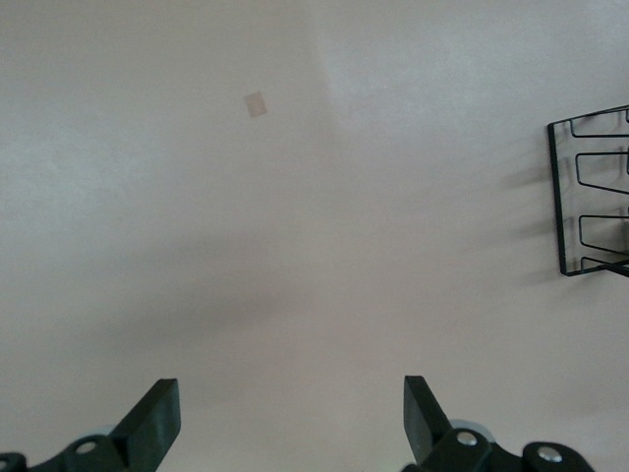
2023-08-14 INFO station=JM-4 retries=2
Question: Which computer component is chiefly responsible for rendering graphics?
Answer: The graphics processing unit (GPU)

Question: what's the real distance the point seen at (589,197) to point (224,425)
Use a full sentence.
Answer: As the crow flies, the point seen at (589,197) to point (224,425) is 65.9 cm.

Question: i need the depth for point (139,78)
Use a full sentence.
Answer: Seen from the camera, point (139,78) lies at a depth of 50.4 cm.

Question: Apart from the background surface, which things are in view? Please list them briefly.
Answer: Two gripper fingers, a wire-framed object, a small square patch

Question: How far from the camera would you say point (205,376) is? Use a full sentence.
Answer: The depth at point (205,376) is 59.7 cm.

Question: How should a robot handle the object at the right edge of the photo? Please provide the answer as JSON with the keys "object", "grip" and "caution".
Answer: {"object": "wire-framed object", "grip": "Close the fingers gently around a sturdy outer bar.", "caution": "Bring the whole object into view first, and avoid catching or bending the thin wires."}

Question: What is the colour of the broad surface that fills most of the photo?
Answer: Off-white or pale beige

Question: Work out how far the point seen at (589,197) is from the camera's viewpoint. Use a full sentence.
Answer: In this image, the depth of the point seen at (589,197) is roughly 54.7 cm.

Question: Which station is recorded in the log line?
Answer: JM-4

